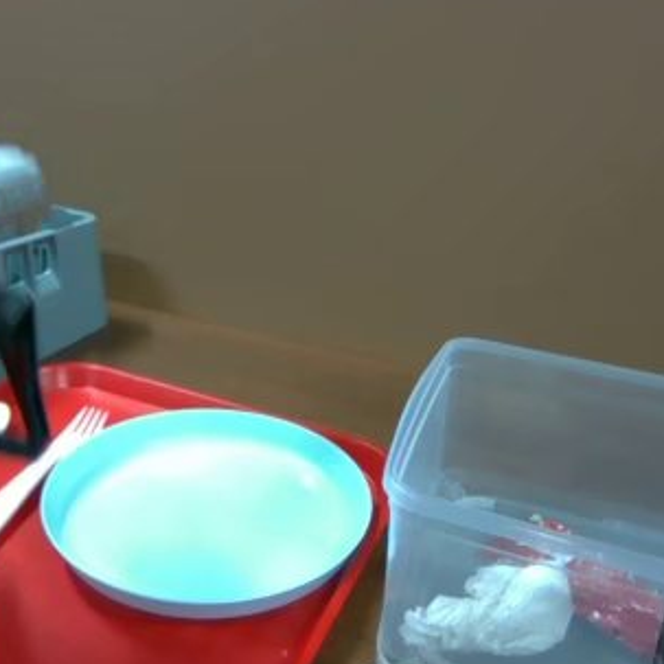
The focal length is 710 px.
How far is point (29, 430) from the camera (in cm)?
29.2
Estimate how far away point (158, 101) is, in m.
0.620
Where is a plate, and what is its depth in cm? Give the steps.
Location: (207, 502)
Edges: (42, 513), (371, 513)
Apparent size = 371 - 42 = 329 px
Real size ~ 17.8 cm
Distance from the camera = focal length * real size / apparent size = 710 * 17.8 / 329 = 38.4 cm
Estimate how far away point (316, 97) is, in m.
0.569
